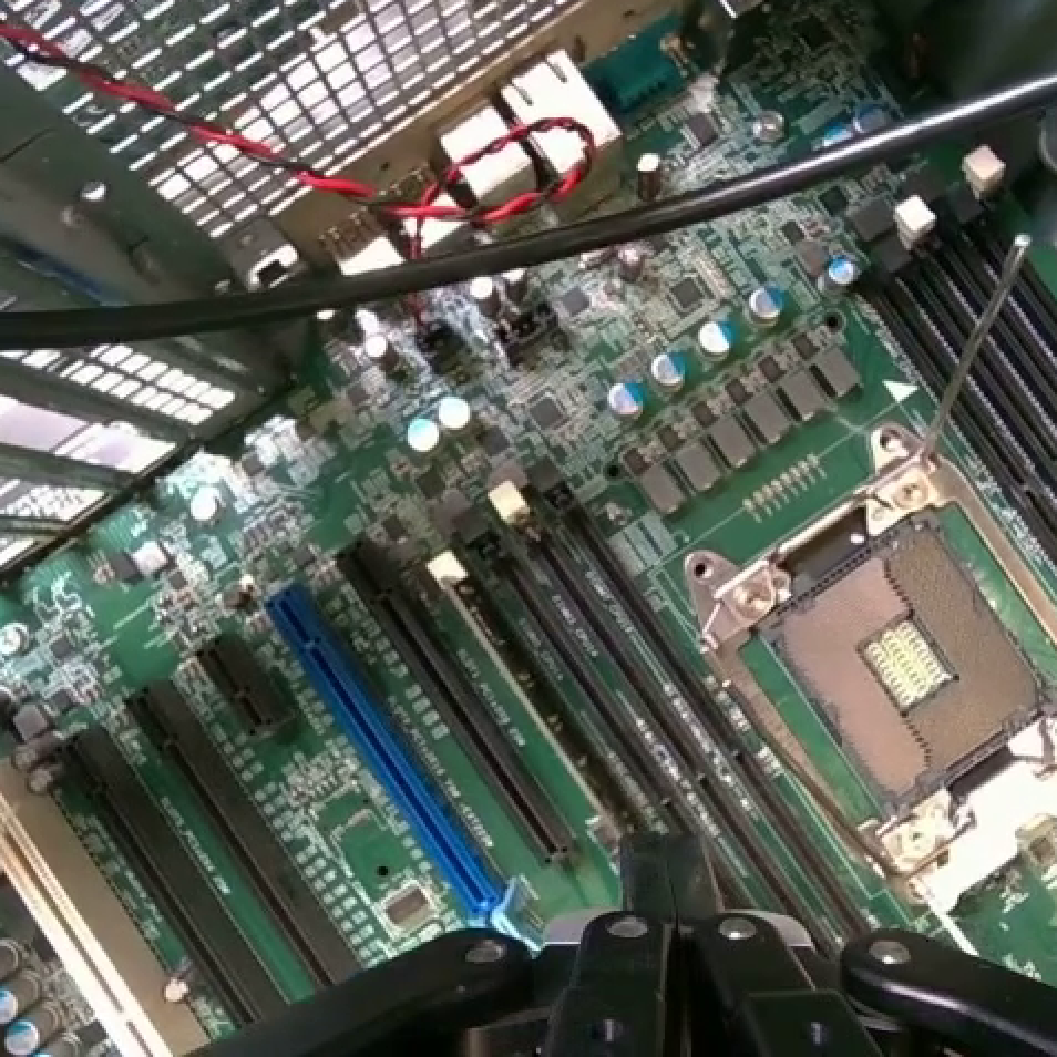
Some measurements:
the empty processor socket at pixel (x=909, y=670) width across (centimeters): 4.8
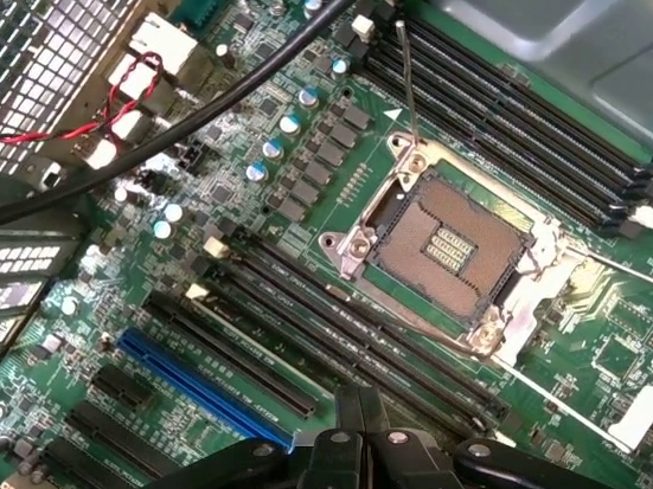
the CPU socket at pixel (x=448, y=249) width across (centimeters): 8.6
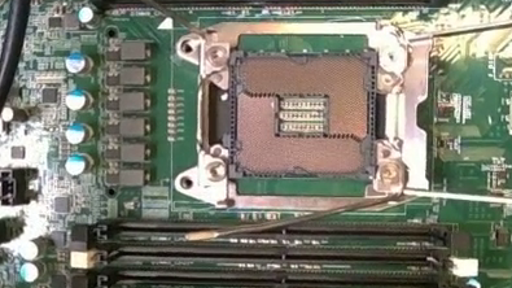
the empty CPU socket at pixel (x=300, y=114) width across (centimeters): 5.8
